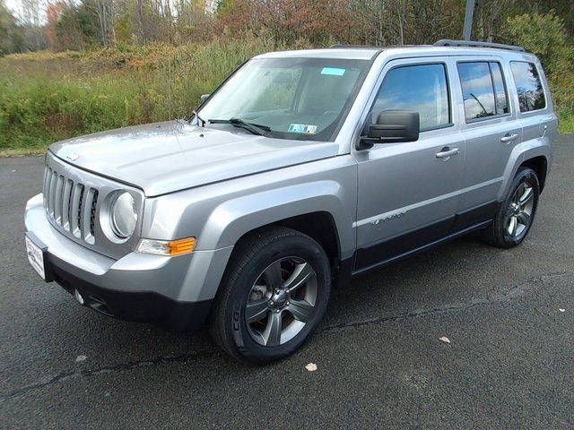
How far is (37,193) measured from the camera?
255 inches

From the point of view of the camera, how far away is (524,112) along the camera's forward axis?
4.68 metres

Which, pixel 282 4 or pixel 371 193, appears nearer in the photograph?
pixel 371 193

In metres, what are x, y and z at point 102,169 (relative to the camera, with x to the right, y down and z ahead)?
(-1.00, -0.24, 2.63)

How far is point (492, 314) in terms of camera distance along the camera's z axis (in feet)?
11.8

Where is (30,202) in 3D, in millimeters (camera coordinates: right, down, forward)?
(-1783, -84, 3396)

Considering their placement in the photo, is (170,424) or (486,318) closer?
(170,424)

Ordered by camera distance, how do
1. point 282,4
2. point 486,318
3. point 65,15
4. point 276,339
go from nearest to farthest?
point 276,339
point 486,318
point 282,4
point 65,15

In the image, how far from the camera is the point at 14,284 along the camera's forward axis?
385 centimetres

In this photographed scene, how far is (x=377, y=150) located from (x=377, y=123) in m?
0.22

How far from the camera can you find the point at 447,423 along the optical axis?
248cm

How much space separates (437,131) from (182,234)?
2.24m

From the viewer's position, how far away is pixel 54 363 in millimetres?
2873

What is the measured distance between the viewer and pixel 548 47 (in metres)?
16.4

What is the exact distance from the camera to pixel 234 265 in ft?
8.57

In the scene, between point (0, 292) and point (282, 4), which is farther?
point (282, 4)

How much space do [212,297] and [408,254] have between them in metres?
1.77

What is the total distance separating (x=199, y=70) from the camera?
11.6 m

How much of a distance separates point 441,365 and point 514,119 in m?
2.64

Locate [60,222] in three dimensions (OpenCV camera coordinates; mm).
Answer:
(-1330, 45, 2865)

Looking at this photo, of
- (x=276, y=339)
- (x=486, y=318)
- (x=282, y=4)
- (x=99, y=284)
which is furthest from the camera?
(x=282, y=4)

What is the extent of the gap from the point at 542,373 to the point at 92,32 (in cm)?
4652

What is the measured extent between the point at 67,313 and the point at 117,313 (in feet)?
3.94
